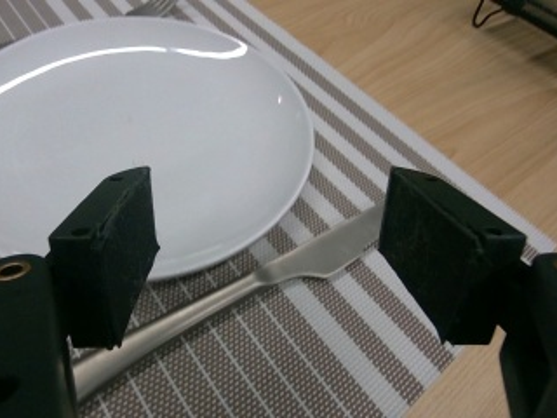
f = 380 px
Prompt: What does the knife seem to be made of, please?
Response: Metal, probably stainless steel

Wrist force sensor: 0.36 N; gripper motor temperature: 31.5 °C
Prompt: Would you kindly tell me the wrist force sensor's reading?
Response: 0.36 N

Prompt: how far apart the surface at 338,82 and the surface at 416,94
I need it in centimetres. Roughly is fine.
Response: 6 centimetres

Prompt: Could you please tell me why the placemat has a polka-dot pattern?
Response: The placemat actually has stripes rather than polka dots.

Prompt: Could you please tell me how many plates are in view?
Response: Just one

